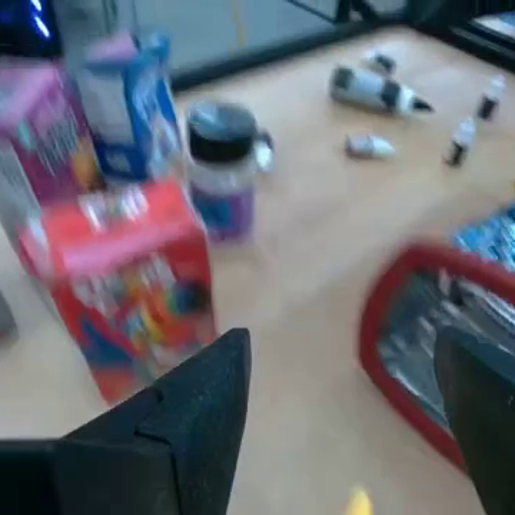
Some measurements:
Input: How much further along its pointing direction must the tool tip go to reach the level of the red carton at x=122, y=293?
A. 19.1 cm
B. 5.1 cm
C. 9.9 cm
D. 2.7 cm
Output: C. 9.9 cm
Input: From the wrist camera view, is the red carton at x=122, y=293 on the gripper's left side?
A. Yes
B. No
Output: A. Yes
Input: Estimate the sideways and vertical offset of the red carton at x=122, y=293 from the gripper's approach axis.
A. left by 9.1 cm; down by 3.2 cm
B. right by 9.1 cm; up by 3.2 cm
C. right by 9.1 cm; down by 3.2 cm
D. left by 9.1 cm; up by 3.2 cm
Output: A. left by 9.1 cm; down by 3.2 cm
